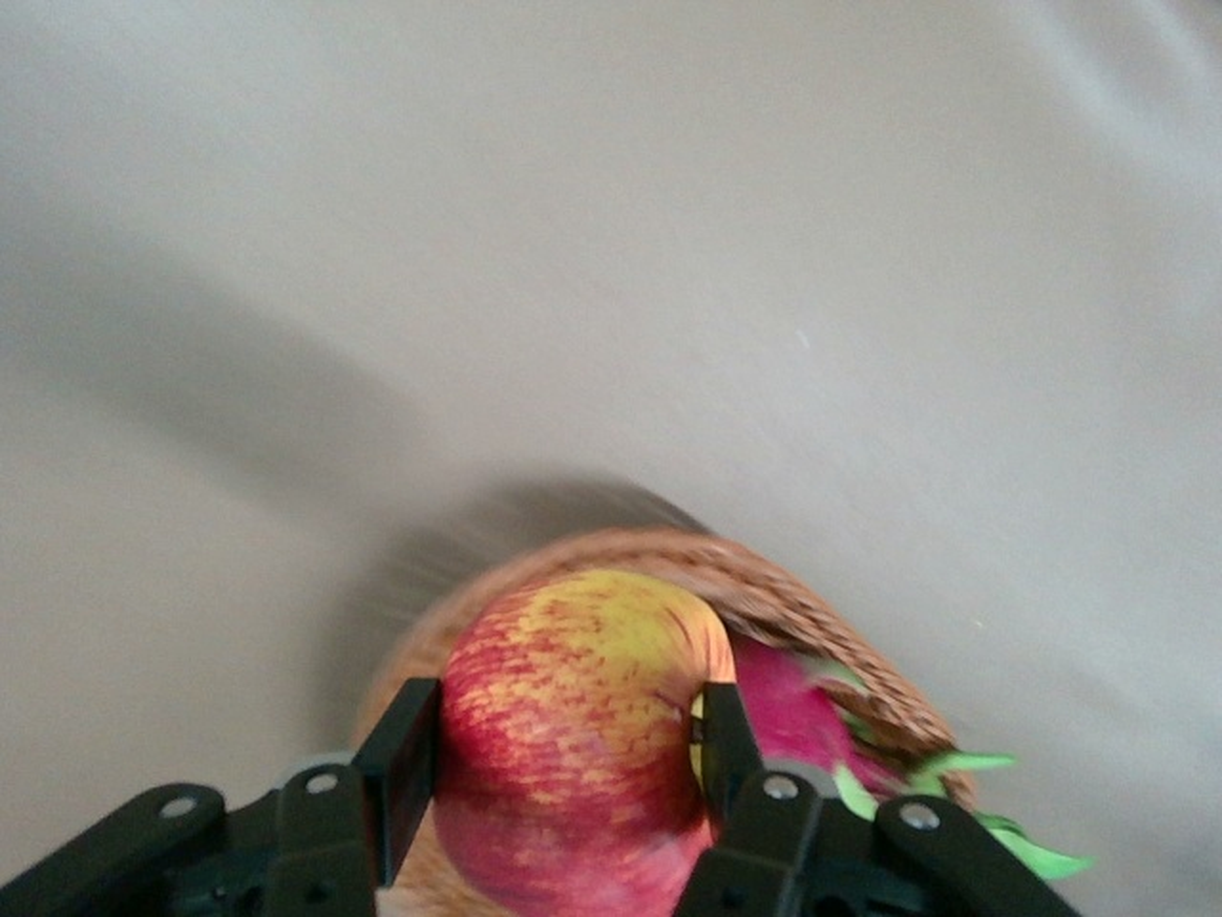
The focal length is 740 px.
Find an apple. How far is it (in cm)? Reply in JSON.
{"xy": [566, 801], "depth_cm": 13.0}
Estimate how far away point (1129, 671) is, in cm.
47.3
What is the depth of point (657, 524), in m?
0.385
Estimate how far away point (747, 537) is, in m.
0.397
